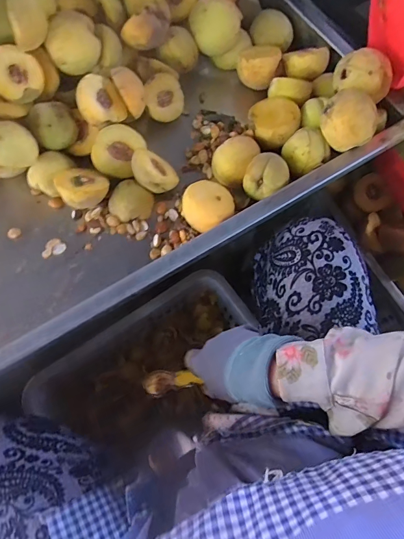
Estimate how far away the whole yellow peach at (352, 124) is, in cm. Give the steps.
Opposite edges: (346, 89), (346, 151)
True span: about 8.1 cm
Span in pixels = 151 - 89 = 62 px
Focal length: about 360 px
Depth = focal length * true span / span in pixels = 360 * 8.1 / 62 = 47.0 cm
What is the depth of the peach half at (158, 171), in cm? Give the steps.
Opposite edges: (132, 155), (176, 186)
True span: about 7.3 cm
Span in pixels = sqrt((176 - 132)^2 + (186 - 155)^2) = 54 px
Depth = focal length * true span / span in pixels = 360 * 7.3 / 54 = 48.7 cm
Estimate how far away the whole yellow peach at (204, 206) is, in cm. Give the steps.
Opposite edges: (181, 206), (235, 206)
True span: about 6.9 cm
Span in pixels = 235 - 181 = 54 px
Depth = focal length * true span / span in pixels = 360 * 6.9 / 54 = 46.0 cm
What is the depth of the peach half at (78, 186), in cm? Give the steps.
Opposite edges: (53, 184), (110, 184)
True span: about 7.4 cm
Span in pixels = 110 - 53 = 57 px
Depth = focal length * true span / span in pixels = 360 * 7.4 / 57 = 46.7 cm
